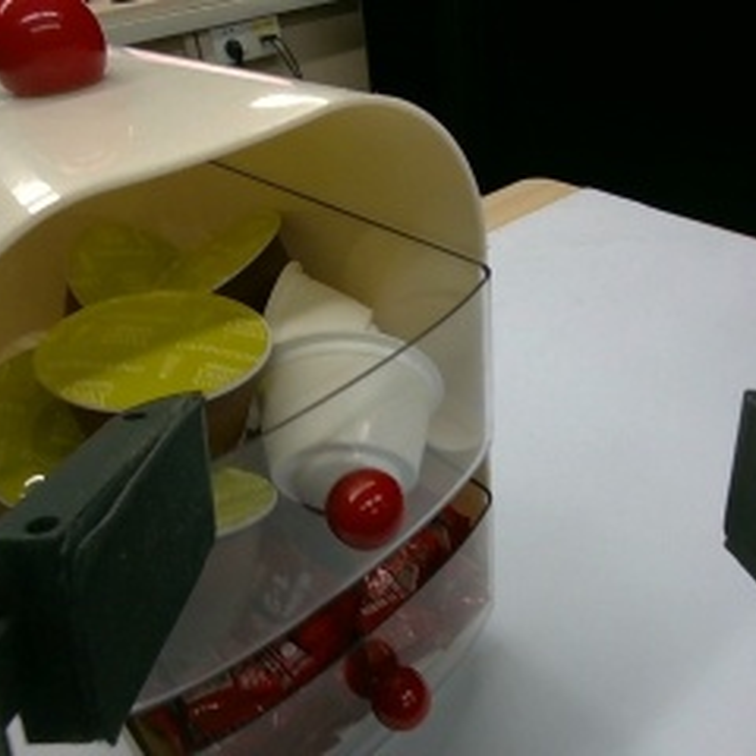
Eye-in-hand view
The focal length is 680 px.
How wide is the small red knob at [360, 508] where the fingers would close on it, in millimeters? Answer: 16 millimeters
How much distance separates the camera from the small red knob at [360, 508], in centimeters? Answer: 14.0 centimeters
